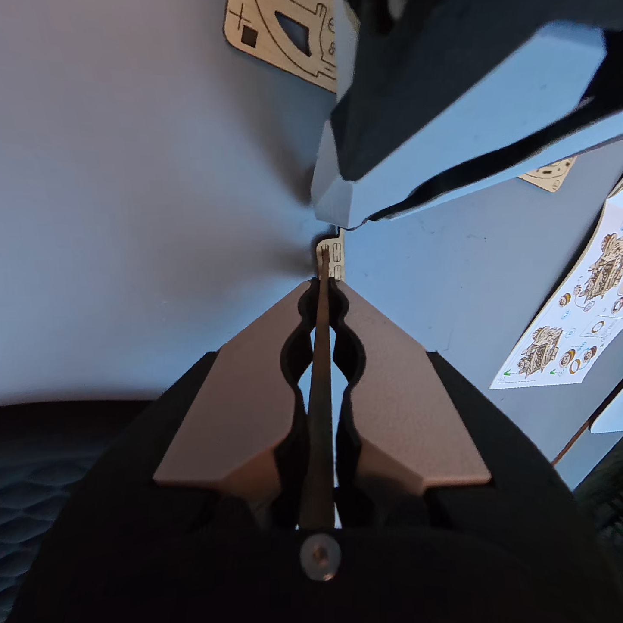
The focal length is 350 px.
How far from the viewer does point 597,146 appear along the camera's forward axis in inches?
3.34

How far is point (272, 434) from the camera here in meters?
0.073

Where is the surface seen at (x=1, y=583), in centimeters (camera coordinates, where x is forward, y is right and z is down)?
(15.3, -13.2, 11.6)

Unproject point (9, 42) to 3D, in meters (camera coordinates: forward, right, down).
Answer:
(0.091, -0.075, -0.067)

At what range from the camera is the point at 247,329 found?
106 millimetres

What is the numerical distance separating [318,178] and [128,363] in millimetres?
108

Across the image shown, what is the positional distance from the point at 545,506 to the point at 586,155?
8.05 inches

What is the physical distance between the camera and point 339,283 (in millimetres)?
127

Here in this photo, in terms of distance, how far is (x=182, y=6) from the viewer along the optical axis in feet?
0.323

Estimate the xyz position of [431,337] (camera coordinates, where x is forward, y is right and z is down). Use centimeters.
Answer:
(21.3, 7.5, 1.6)

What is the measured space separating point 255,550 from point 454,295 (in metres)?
0.182

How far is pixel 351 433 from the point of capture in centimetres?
7.2

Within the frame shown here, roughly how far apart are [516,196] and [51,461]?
0.241m

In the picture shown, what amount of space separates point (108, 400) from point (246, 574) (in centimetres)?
12.7

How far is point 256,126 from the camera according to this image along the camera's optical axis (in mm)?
120

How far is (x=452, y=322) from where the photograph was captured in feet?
0.697

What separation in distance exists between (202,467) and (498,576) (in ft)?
0.169

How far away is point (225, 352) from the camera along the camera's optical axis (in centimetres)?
9.6
